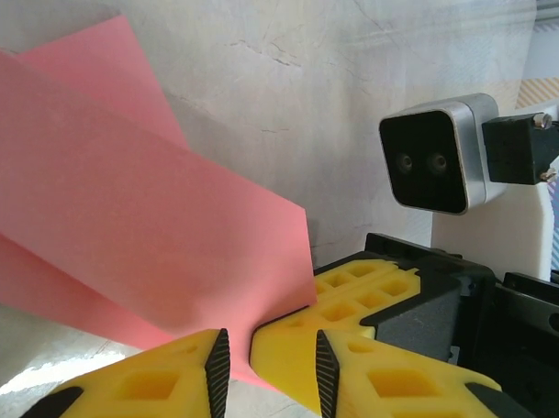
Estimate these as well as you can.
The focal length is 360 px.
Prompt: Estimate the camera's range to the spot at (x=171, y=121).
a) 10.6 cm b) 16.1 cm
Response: a) 10.6 cm

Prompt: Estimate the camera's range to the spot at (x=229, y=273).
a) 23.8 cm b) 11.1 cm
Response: b) 11.1 cm

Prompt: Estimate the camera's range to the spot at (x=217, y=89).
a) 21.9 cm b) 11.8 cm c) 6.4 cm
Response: b) 11.8 cm

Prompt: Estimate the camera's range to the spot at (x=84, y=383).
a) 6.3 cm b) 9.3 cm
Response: a) 6.3 cm

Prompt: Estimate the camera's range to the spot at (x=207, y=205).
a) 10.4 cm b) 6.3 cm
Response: a) 10.4 cm

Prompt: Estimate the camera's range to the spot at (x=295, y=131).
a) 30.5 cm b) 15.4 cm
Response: b) 15.4 cm

